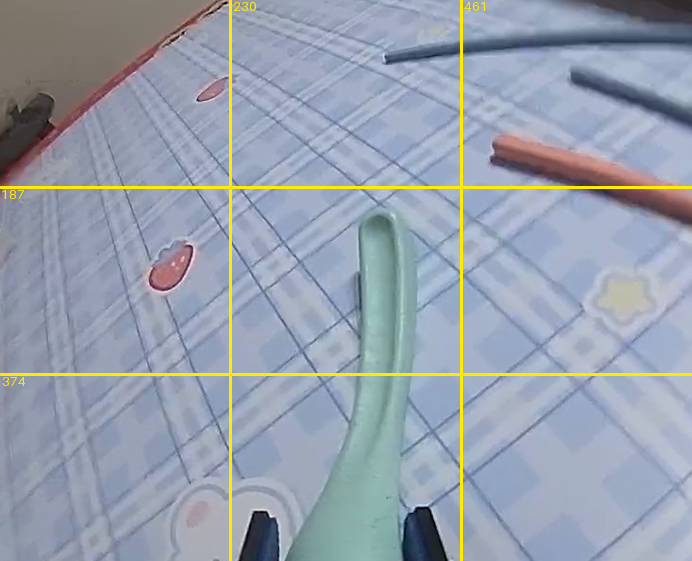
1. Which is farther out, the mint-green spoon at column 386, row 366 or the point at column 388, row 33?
The point at column 388, row 33
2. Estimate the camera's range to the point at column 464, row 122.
About 8 inches
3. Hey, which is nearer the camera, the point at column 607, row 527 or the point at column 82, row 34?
The point at column 607, row 527
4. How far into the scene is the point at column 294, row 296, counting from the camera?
About 8 inches
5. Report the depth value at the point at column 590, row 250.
About 6 inches
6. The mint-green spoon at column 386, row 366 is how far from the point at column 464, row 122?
About 4 inches
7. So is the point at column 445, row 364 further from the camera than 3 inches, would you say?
Yes
